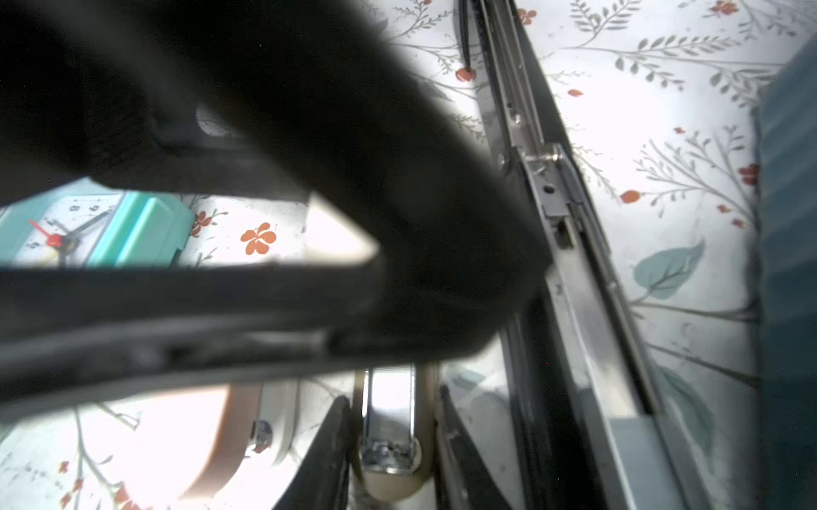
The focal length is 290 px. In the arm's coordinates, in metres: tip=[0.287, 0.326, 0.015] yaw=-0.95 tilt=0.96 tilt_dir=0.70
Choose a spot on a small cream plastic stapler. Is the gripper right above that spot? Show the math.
Small cream plastic stapler: at (388, 423)
Where the gripper would land: (389, 411)
Error right in the picture ≈ 0.002 m
Error up in the picture ≈ -0.003 m
Picture right, in the arm's axes = (cos(yaw), sin(yaw)) = (cos(-0.95), sin(-0.95)) = (0.582, -0.813)
Picture up, in the arm's axes = (-sin(yaw), cos(yaw)) = (0.813, 0.582)
Move = error right · picture right + error up · picture up = 0.002 · (0.582, -0.813) + (-0.003) · (0.813, 0.582) = (-0.001, -0.003) m
Goal = tip + move = (0.287, 0.326) + (-0.001, -0.003) = (0.286, 0.323) m
Distance to move = √((-0.001)² + (-0.003)²) = 0.003 m
Lined up (within 0.02 m)? 0.003 < 0.02, so yes
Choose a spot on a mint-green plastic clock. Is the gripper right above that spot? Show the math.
Mint-green plastic clock: at (146, 230)
Where the gripper would land: (389, 411)
Error right in the picture ≈ -0.097 m
Error up in the picture ≈ 0.062 m
Picture right, in the arm's axes = (cos(yaw), sin(yaw)) = (cos(-0.95), sin(-0.95)) = (0.582, -0.813)
Picture up, in the arm's axes = (-sin(yaw), cos(yaw)) = (0.813, 0.582)
Move = error right · picture right + error up · picture up = -0.097 · (0.582, -0.813) + 0.062 · (0.813, 0.582) = (-0.006, 0.115) m
Goal = tip + move = (0.287, 0.326) + (-0.006, 0.115) = (0.281, 0.441) m
Distance to move = √((-0.006)² + 0.115²) = 0.115 m
Lined up (within 0.02 m)? 0.115 ≥ 0.02, so no
